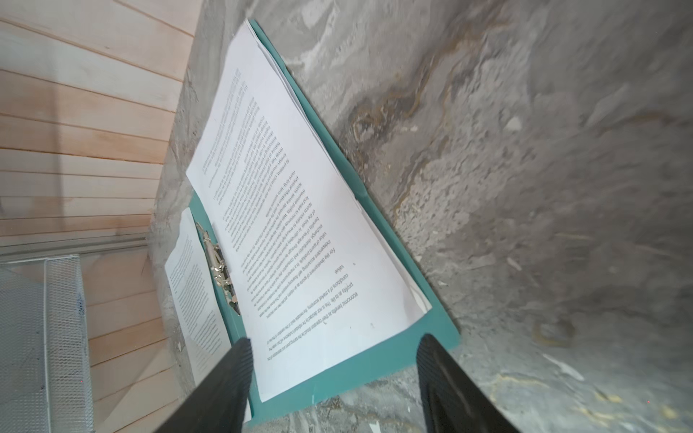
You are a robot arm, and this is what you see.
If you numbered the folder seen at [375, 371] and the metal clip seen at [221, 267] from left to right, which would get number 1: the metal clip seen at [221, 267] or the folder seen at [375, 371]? The metal clip
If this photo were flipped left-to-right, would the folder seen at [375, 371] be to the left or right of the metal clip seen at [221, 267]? Left
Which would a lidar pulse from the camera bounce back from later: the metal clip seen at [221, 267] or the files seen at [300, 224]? The metal clip
